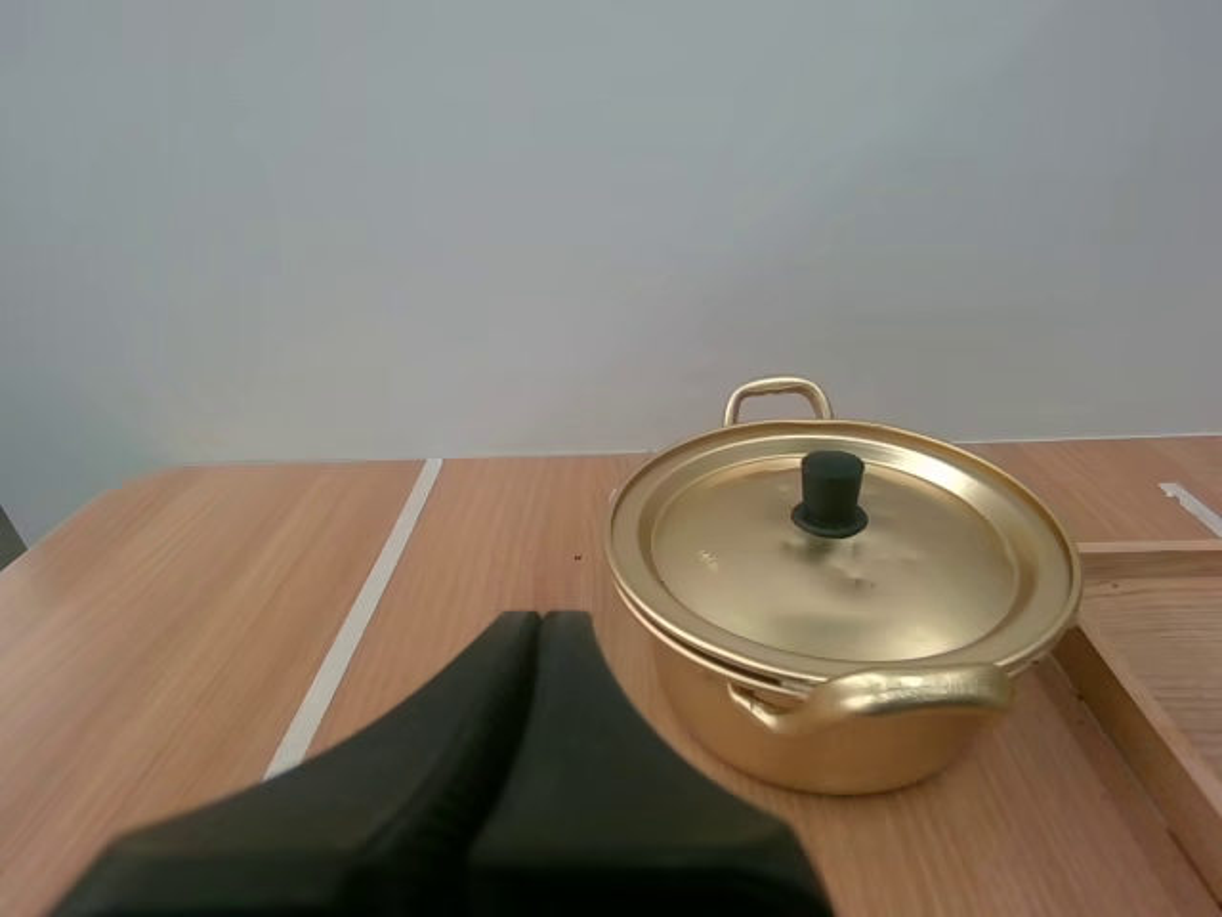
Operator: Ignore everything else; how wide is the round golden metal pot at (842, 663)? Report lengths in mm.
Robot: about 163 millimeters
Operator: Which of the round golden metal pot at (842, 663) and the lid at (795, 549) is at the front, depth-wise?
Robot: the round golden metal pot
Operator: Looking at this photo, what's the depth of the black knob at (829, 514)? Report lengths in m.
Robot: about 0.270 meters
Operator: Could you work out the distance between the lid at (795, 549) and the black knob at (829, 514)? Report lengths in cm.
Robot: about 1.9 centimeters
